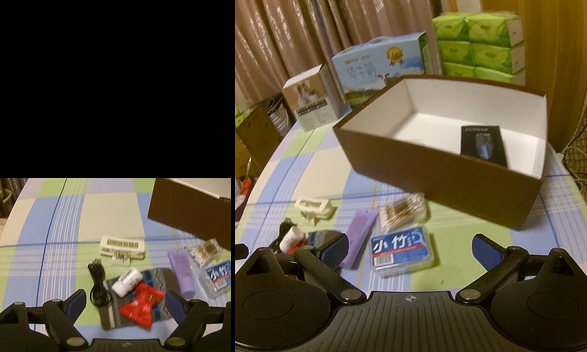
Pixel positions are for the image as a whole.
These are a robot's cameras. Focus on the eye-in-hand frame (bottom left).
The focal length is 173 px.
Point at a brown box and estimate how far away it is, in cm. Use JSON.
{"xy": [211, 218], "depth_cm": 33.5}
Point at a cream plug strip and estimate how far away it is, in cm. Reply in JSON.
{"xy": [122, 247], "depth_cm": 32.4}
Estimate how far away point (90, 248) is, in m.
0.347
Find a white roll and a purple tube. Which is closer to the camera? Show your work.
White roll: at (127, 281), depth: about 25.8 cm
Purple tube: at (182, 274), depth: about 29.9 cm
Comparison: 25.8 < 29.9
Closer to the camera: white roll
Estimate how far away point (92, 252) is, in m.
0.343
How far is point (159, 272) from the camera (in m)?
0.297
